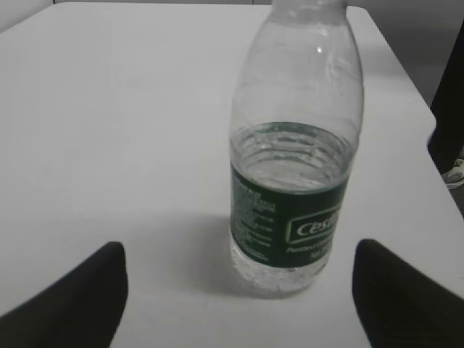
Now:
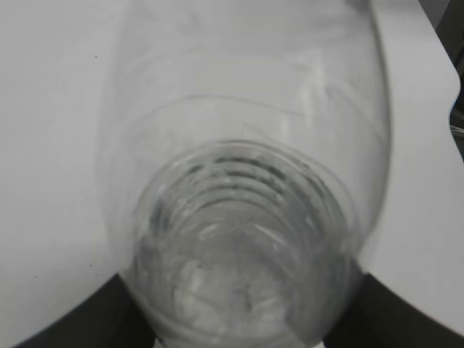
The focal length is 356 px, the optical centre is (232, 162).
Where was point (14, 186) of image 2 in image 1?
[115, 176]
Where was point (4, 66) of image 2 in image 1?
[99, 106]
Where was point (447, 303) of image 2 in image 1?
[426, 250]
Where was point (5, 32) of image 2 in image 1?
[97, 85]
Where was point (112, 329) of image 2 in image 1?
on the gripper
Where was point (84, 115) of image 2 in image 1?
[160, 136]
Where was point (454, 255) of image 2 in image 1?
[431, 223]
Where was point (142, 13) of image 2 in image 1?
[196, 76]
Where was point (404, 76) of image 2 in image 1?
[394, 118]
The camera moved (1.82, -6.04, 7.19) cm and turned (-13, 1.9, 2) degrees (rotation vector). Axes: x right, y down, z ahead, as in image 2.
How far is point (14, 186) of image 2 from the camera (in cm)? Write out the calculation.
Same point in image 1: (115, 176)
Lens distortion: small
Corrected for the turn = (115, 176) rotated by (13, -1.9, -2) degrees = (99, 99)
Shift in y = 99 - 186 = -87 px
Pixels from centre = 99 - 162 = -63 px
Depth = (focal length * move down - pixels from centre * move ahead) / shift = (356 * (-6.04) - (-63) * 7.19) / (-87) = (-2150.24 - (-452.97)) / (-87) = -1697.27 / (-87) = 19.5 cm
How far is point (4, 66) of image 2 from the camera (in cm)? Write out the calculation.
Same point in image 1: (99, 106)
Lens distortion: small
Corrected for the turn = (99, 106) rotated by (13, -1.9, -2) degrees = (73, 23)
Shift in x = 73 - 4 = 69 px
Pixels from centre = 73 - 232 = -159 px
Depth = (focal length * move right - pixels from centre * move ahead) / shift = (356 * 1.82 - (-159) * 7.19) / 69 = (647.92 - (-1143.21)) / 69 = 1791.13 / 69 = 26.0 cm
